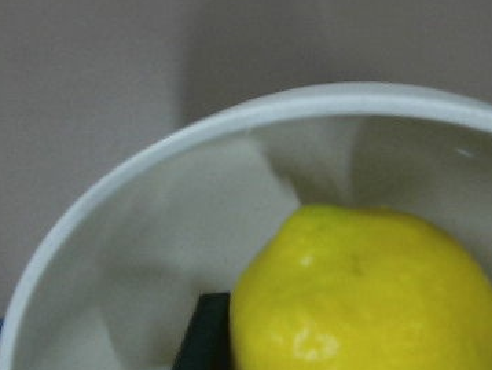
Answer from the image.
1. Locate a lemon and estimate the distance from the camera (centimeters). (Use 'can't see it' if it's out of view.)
(370, 312), 13.2 cm
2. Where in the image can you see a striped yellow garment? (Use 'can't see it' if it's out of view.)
can't see it
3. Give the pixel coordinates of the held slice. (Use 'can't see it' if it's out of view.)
can't see it
